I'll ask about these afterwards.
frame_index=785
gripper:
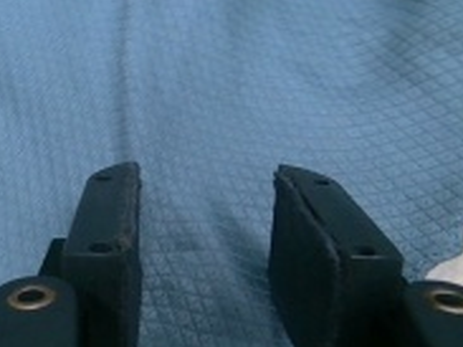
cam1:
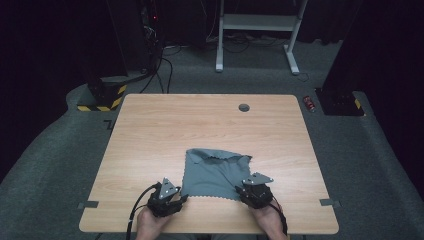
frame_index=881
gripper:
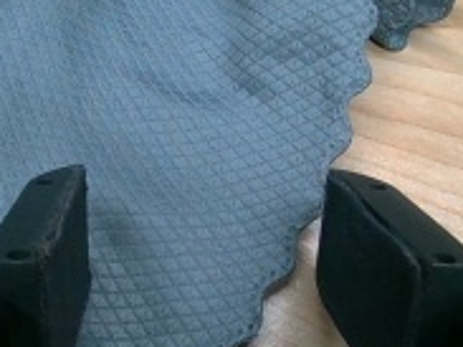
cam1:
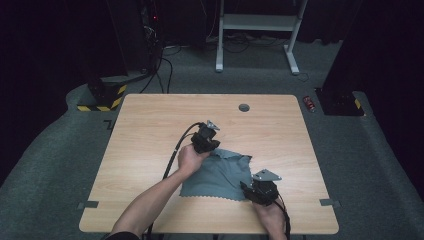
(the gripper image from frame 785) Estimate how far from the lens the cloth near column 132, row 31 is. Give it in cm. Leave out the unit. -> 13.9
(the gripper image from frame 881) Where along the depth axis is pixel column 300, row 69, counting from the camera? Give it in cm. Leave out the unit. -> 12.9
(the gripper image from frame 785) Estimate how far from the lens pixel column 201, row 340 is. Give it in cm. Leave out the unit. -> 9.2
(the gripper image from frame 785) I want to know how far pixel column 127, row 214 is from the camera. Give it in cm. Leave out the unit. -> 8.0
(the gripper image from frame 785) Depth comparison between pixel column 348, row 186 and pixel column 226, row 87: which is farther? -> pixel column 226, row 87
